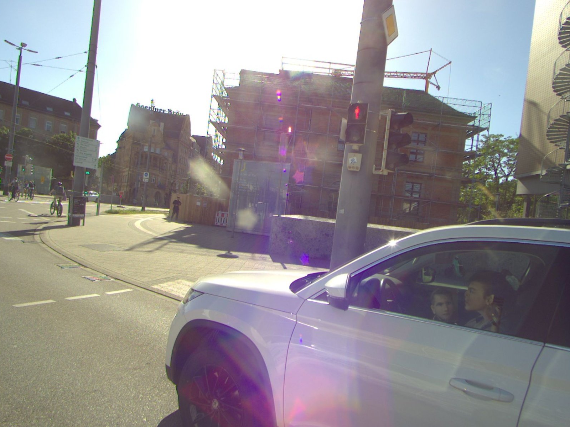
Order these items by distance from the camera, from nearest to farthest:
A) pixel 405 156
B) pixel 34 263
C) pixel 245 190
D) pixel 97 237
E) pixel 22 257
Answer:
1. pixel 405 156
2. pixel 34 263
3. pixel 22 257
4. pixel 97 237
5. pixel 245 190

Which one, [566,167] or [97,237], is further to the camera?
[566,167]

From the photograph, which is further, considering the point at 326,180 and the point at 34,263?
the point at 326,180

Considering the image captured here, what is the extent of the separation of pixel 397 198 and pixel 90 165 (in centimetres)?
2167

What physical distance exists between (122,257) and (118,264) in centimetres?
94

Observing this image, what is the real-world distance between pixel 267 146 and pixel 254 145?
111 cm

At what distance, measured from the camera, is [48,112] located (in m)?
71.9

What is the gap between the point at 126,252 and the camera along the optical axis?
1031 centimetres

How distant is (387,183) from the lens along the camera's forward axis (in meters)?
29.4

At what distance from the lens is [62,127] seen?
73.9 metres

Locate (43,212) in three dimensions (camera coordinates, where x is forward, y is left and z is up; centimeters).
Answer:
(2128, 1449, 2)

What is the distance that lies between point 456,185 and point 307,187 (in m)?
12.4

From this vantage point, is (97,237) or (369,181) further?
(97,237)

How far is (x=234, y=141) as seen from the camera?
29.7 metres

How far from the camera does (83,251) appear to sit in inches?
392

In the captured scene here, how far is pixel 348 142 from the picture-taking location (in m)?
4.71

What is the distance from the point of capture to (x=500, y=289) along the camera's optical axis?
1.76 metres

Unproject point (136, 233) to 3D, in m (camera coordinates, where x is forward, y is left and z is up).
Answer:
(15.36, 6.47, -0.83)

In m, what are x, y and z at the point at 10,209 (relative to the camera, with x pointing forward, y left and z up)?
(20.25, 15.67, 0.20)

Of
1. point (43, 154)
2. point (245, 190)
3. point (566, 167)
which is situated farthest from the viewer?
point (43, 154)

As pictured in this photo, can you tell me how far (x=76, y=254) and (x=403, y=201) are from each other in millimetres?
25410

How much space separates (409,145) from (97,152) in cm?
1507

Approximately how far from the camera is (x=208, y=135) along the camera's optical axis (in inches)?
1113
